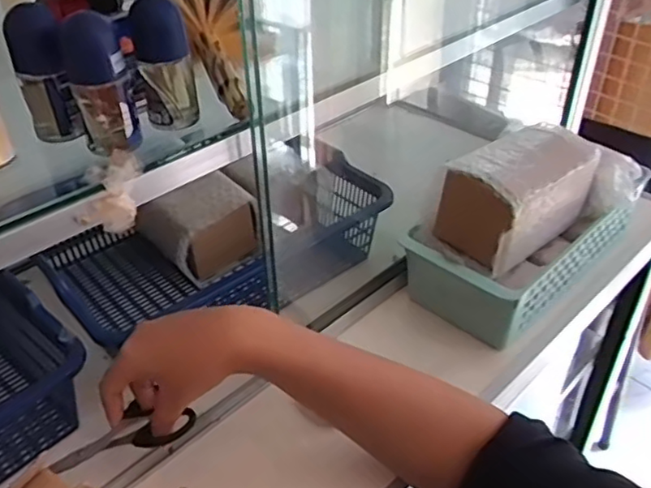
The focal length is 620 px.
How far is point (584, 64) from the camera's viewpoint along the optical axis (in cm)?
75.8

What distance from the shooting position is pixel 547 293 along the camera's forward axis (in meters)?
0.628

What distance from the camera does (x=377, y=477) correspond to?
1.612ft

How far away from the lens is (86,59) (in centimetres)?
38.5

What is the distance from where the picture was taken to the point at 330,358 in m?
0.446

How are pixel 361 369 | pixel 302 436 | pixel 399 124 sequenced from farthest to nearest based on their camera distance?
1. pixel 399 124
2. pixel 302 436
3. pixel 361 369

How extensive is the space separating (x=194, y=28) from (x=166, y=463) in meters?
0.356

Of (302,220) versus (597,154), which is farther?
(302,220)

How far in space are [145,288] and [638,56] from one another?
154.4 centimetres

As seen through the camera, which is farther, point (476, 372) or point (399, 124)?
point (399, 124)

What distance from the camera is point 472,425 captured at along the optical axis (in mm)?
457

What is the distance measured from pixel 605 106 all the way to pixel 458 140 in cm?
98.4

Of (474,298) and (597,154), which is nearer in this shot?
(474,298)

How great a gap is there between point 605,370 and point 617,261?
0.358 metres

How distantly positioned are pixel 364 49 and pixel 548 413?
1510 millimetres

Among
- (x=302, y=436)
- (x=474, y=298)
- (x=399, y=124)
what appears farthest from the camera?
(x=399, y=124)

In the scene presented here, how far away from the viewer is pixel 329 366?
17.56 inches

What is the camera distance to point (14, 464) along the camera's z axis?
0.523 m

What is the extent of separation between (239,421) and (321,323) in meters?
0.167

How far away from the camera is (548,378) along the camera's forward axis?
90.8cm

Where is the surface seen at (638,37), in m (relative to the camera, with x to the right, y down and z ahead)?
(0.827, -0.546, 1.633)

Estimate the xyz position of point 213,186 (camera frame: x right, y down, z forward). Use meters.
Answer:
(-0.124, -0.064, 0.683)

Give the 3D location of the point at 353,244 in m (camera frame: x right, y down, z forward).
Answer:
(0.033, 0.000, 0.721)
